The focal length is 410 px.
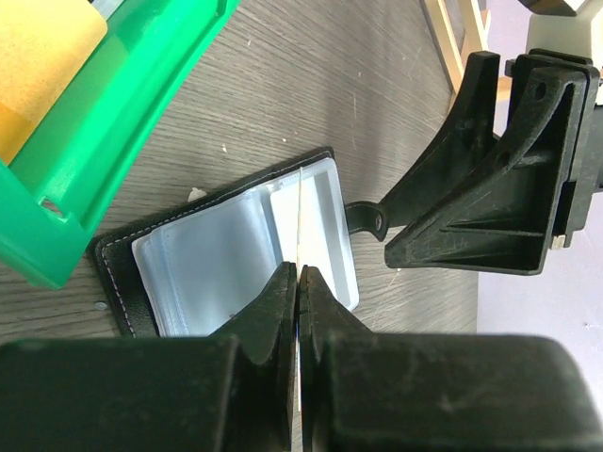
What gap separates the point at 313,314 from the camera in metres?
0.10

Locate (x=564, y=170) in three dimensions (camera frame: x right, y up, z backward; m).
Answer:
(0.119, 0.025, -0.183)

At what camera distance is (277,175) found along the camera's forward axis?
0.21 metres

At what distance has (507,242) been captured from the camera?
21.5 centimetres

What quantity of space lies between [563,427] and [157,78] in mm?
124

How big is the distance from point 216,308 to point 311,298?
0.239 ft

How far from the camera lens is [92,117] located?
0.10 m

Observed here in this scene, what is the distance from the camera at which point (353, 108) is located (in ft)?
0.93

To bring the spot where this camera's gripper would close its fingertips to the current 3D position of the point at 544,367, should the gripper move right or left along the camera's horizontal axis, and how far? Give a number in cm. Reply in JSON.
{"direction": "right", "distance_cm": 2.2}

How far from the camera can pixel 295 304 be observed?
107 millimetres

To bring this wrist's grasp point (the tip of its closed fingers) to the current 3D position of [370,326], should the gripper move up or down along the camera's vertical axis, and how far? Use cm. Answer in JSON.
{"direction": "down", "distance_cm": 5.7}

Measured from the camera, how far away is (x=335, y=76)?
0.26 m

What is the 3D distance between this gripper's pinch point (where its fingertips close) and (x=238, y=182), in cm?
6.4

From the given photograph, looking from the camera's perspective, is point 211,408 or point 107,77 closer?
point 211,408

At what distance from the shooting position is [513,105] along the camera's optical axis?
0.23 meters

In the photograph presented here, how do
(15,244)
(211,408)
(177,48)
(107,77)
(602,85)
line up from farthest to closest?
(602,85), (177,48), (107,77), (15,244), (211,408)

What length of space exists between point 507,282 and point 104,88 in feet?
2.01

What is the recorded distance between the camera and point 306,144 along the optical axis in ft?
0.78

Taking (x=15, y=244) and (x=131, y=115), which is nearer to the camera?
(x=15, y=244)

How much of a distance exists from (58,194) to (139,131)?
0.04 meters

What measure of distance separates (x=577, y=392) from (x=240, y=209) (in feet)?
0.52

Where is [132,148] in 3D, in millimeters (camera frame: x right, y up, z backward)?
(-48, 22, -115)

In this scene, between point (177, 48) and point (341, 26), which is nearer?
point (177, 48)

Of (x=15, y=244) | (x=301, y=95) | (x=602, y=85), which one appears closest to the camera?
(x=15, y=244)

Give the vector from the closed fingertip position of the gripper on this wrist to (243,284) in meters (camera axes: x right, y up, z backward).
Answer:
(-0.024, -0.008, -0.034)

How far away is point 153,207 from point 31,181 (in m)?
0.07

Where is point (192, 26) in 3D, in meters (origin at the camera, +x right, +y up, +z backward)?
(-0.035, 0.064, -0.130)
